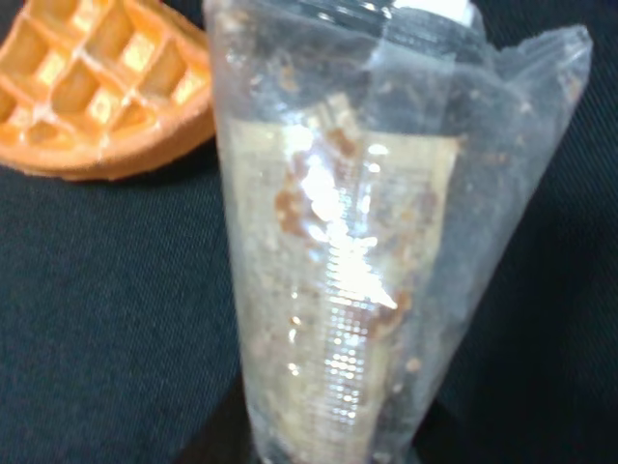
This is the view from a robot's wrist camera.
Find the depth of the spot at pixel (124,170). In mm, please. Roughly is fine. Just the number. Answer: 215
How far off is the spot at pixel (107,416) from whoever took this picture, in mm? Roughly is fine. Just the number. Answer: 248
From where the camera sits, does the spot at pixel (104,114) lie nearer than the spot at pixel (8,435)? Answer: yes
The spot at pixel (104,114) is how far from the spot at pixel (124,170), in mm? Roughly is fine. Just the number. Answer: 21
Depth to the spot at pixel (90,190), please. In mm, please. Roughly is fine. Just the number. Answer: 244
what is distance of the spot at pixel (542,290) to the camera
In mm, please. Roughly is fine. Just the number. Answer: 228
